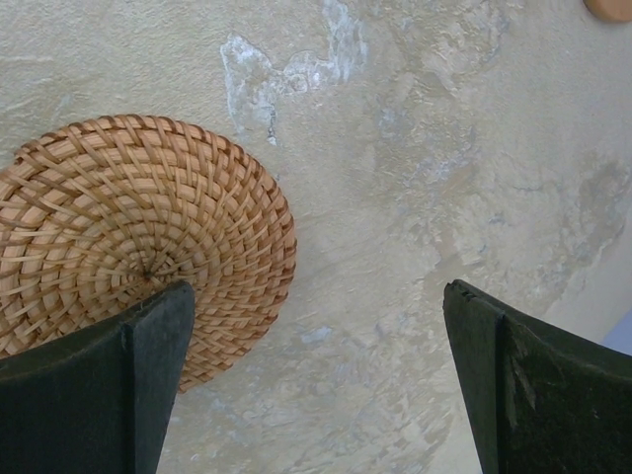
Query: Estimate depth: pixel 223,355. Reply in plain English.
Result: 17.4 cm, roughly.
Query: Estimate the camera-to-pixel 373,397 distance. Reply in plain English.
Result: 23.9 cm from the camera.
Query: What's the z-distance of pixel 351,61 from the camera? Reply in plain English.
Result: Pixel 351,61 sits about 15.7 cm away.
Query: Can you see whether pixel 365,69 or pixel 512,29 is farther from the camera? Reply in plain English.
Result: It would be pixel 512,29.
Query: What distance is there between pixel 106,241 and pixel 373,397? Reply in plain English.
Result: Best guess: 16.8 cm.
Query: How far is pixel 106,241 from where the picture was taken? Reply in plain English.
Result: 13.6 cm, roughly.
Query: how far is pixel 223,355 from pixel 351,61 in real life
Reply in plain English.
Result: approx 12.4 cm
